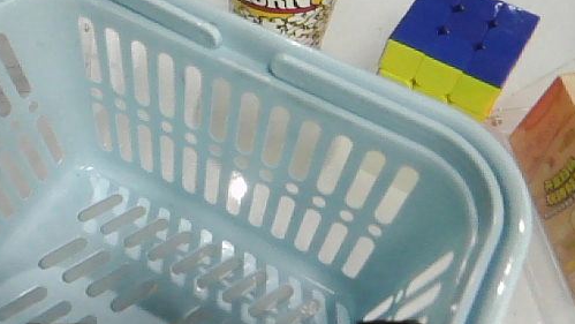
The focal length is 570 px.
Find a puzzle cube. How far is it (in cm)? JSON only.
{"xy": [458, 43], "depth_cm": 42.1}
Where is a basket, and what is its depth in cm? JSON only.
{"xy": [81, 144], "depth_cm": 44.4}
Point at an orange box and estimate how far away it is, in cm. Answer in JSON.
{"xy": [547, 138], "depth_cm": 43.5}
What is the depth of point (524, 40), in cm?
42.6
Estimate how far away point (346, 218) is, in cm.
35.4
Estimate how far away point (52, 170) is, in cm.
43.7
